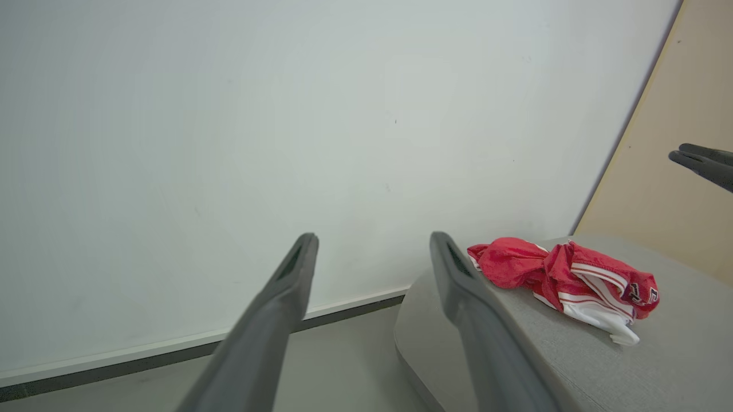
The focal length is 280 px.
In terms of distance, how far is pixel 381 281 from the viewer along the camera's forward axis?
894 millimetres

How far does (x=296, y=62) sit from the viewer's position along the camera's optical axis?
505 millimetres

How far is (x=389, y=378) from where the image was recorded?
71.5 cm

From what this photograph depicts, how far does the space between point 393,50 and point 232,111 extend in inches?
14.14

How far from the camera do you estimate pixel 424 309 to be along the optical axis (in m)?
0.602

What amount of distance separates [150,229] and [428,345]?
58.2 cm

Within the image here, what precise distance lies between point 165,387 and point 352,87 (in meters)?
0.752

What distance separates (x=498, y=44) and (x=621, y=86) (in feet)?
3.011

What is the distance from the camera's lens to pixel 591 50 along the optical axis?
941 mm

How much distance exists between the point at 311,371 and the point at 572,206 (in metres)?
1.488

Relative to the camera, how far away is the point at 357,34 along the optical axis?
54.1 cm

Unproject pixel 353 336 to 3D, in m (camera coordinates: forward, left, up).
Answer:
(0.822, 0.040, -0.350)

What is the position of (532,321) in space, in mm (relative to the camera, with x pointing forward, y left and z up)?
(478, -290, -181)

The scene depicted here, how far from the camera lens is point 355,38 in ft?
1.777

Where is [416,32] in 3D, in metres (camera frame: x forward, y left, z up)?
(0.601, -0.110, 0.410)

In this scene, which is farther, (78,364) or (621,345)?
(78,364)

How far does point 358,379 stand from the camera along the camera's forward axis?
696 millimetres

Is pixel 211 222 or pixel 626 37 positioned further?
pixel 626 37

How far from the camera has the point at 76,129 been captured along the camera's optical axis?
0.384 meters

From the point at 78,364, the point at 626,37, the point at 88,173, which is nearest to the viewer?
the point at 88,173

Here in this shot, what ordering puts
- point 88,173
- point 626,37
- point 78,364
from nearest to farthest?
point 88,173, point 78,364, point 626,37

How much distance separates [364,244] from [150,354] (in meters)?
0.549

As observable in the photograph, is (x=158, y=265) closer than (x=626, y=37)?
Yes
